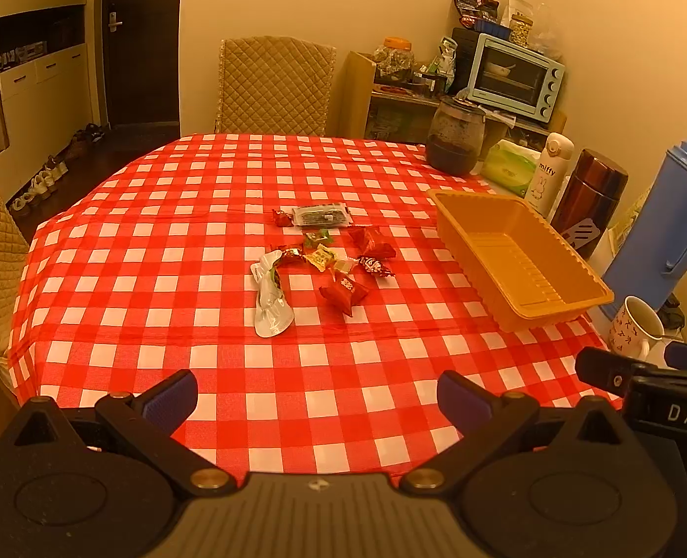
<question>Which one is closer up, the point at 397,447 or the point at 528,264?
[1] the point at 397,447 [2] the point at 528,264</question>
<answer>1</answer>
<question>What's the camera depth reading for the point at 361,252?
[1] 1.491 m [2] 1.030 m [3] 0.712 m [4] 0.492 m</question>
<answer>4</answer>
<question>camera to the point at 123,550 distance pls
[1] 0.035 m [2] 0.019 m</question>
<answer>1</answer>
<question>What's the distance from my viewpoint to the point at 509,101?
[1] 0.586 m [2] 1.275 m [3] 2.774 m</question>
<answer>2</answer>
